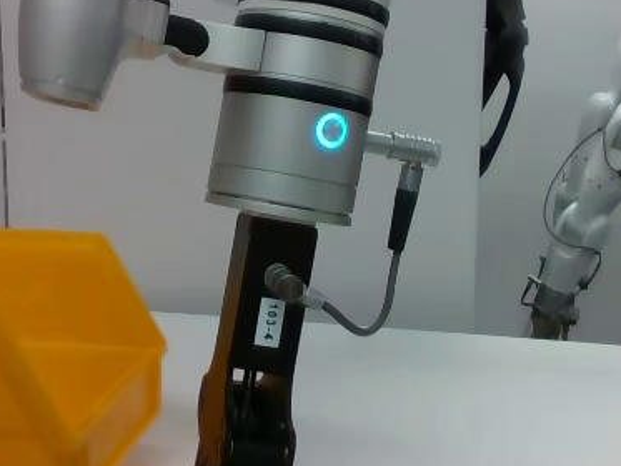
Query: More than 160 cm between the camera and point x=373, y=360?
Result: Nope.
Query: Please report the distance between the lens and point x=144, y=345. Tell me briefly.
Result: I'd estimate 54.1 cm.
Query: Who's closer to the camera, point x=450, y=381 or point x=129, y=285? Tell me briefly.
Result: Point x=129, y=285, I think.
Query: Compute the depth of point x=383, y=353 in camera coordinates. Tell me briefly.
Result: Around 73.0 cm.
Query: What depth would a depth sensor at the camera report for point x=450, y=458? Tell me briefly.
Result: Around 55.5 cm.
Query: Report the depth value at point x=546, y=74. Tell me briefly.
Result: I'd say 247.8 cm.
